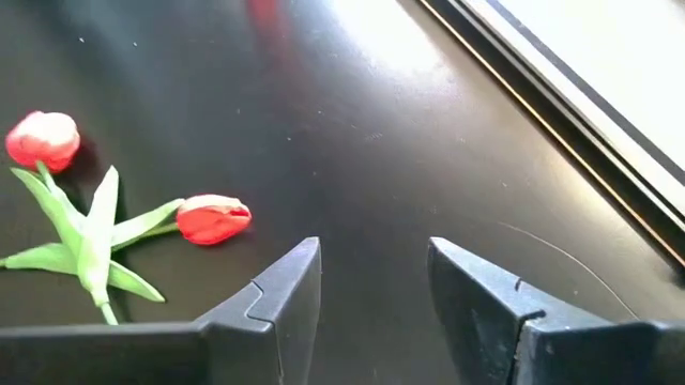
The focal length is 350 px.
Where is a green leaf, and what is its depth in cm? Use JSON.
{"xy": [93, 257], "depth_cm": 22.0}
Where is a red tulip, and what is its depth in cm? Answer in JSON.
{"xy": [212, 215], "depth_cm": 22.7}
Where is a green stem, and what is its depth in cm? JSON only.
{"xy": [105, 308], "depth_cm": 21.9}
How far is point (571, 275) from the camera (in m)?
0.27
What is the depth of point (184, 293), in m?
0.23
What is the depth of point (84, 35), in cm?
30.7
